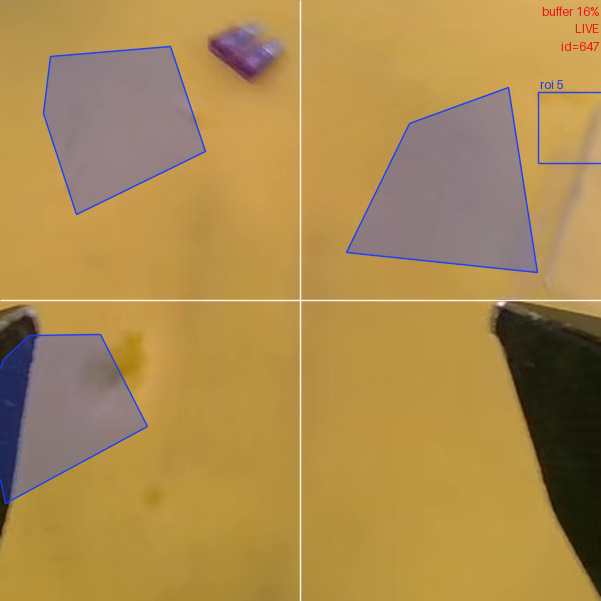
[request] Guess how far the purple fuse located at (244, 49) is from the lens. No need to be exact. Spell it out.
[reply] Twenty-one centimetres
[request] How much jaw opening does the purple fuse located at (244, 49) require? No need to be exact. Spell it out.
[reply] Two centimetres
